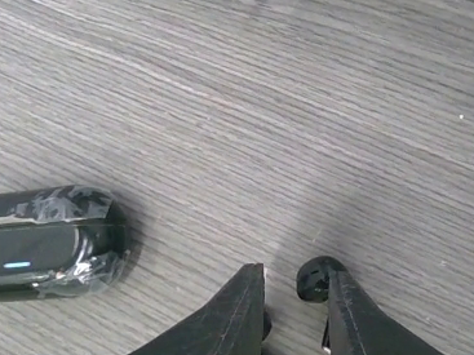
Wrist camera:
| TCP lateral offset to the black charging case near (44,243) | left: 8.2 cm |
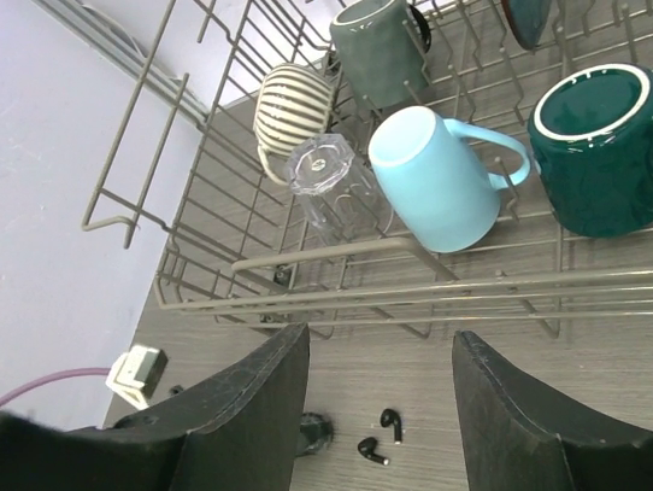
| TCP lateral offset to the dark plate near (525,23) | right: 11.5 cm |
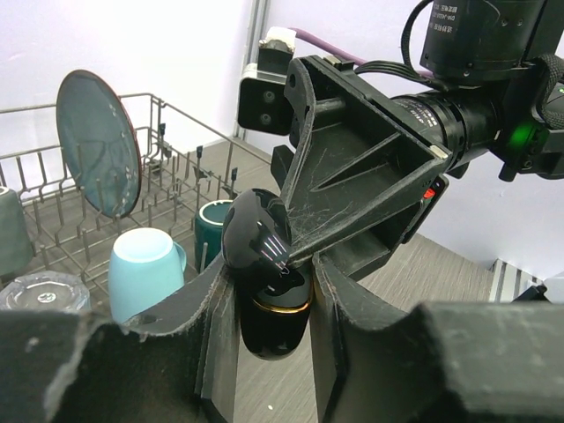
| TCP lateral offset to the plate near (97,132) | left: 25.0 cm |
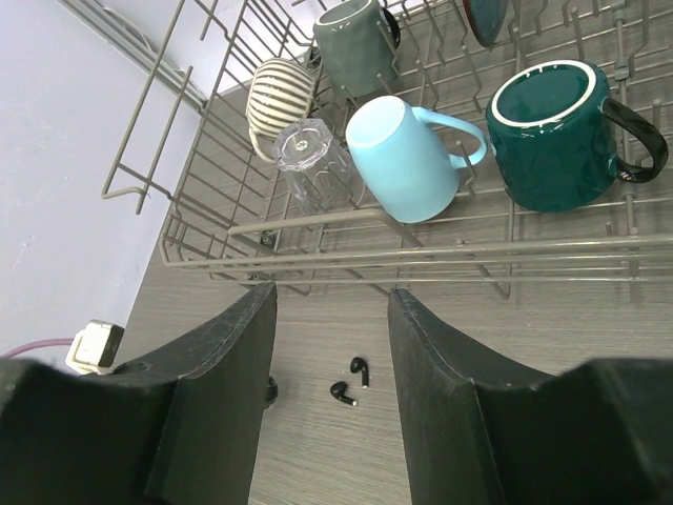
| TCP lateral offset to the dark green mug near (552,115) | right: 14.8 cm |
